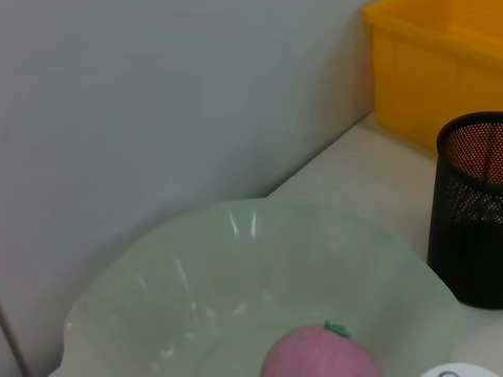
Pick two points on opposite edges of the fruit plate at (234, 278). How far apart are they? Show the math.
Real size: about 20.4 cm
Edge pixels: (89, 287), (445, 287)
Apparent size = 445 - 89 = 356 px
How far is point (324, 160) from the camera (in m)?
0.56
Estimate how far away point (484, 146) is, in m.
0.44
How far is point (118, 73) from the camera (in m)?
0.36
